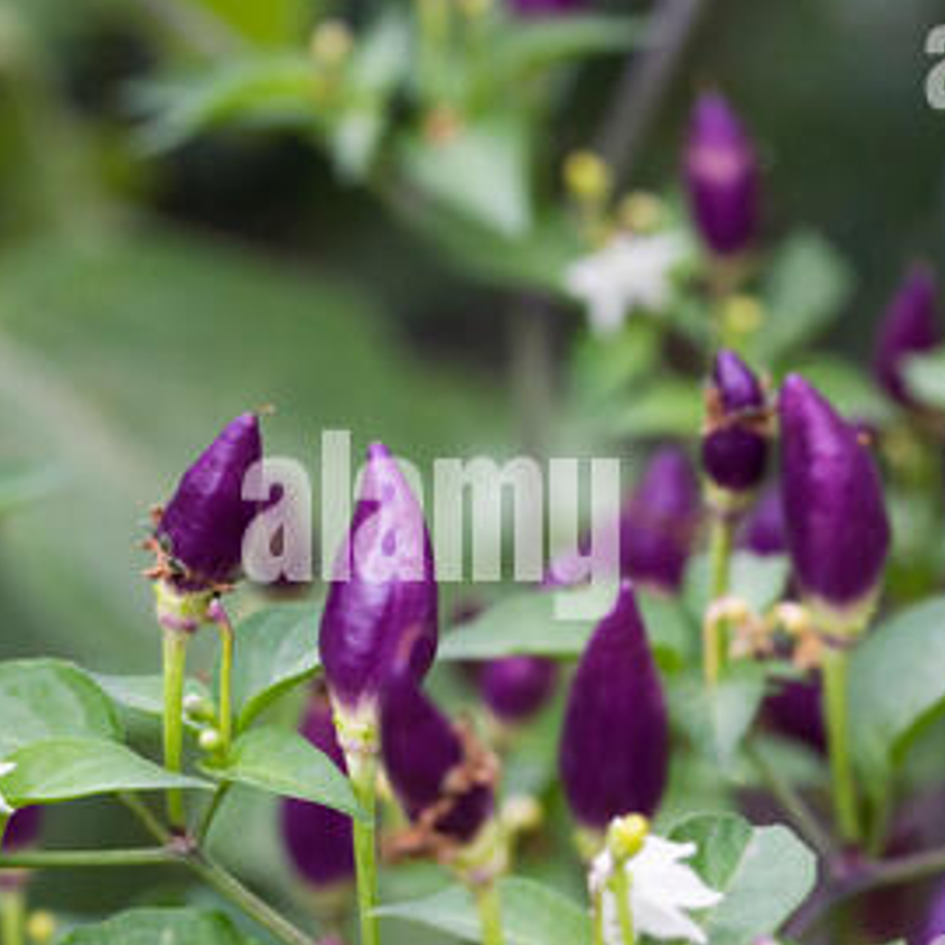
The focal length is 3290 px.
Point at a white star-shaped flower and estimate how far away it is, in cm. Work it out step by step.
Pixel: (656, 894)
Edges: (593, 887), (719, 897)
Apparent size = √((719 − 593)² + (897 − 887)²) = 126 px
Actual size ≈ 1.2 cm
Distance from the camera = focal length × actual size ÷ apparent size = 3290 × 1.2 ÷ 126 = 31.3 cm
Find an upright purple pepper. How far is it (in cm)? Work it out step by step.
Pixel: (379, 589)
Edges: (365, 712), (386, 449)
Apparent size = √((386 − 365)² + (712 − 449)²) = 264 px
Actual size ≈ 2.6 cm
Distance from the camera = focal length × actual size ÷ apparent size = 3290 × 2.6 ÷ 264 = 32.4 cm
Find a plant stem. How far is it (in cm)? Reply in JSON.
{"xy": [369, 873], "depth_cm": 32.1}
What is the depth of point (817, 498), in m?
0.354
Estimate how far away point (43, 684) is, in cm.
32.9
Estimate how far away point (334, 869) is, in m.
0.384
